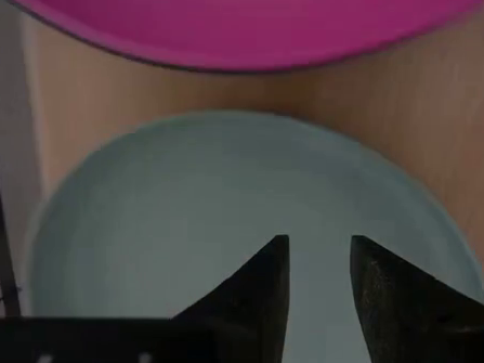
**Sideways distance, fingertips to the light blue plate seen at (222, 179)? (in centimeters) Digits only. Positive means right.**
-4.4

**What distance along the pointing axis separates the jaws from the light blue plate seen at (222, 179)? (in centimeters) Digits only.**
6.0

